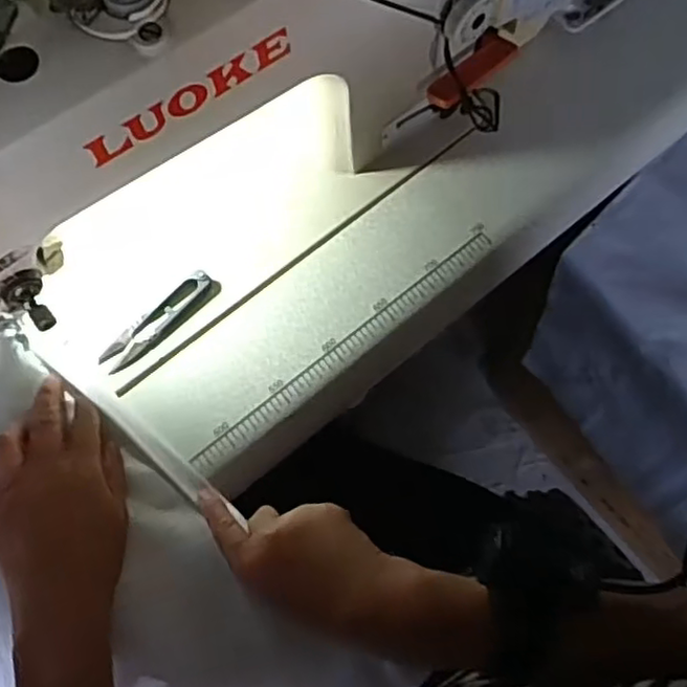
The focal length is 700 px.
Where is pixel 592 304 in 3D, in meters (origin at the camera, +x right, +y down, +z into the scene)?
(0.288, -0.045, 0.805)

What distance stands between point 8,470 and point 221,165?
27.1 centimetres

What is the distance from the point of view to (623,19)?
0.614 m

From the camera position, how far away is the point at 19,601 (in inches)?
16.14

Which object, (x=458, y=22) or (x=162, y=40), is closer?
(x=162, y=40)

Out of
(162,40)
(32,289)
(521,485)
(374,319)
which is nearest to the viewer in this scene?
(162,40)

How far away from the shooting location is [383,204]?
0.566m

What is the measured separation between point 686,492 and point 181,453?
0.667 metres

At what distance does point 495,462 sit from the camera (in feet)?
4.370

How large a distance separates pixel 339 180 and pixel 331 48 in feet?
0.495

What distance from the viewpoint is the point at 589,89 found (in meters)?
0.609

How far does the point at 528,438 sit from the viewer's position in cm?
130.9

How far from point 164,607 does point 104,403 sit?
152mm

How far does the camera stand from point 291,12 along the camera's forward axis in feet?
1.239

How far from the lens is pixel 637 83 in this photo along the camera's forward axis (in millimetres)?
595

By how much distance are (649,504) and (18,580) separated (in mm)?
842

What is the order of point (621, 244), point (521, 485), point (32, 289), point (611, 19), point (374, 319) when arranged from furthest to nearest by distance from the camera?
1. point (521, 485)
2. point (621, 244)
3. point (611, 19)
4. point (374, 319)
5. point (32, 289)

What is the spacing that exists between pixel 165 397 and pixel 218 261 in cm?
11.6

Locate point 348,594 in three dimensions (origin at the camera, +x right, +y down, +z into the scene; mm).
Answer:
(3, 148, 411)

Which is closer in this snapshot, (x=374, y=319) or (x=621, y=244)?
(x=374, y=319)

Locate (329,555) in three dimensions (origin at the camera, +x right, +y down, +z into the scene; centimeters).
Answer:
(-0.8, 12.7, 41.7)

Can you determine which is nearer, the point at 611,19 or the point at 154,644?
the point at 154,644

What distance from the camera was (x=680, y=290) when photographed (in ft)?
2.548
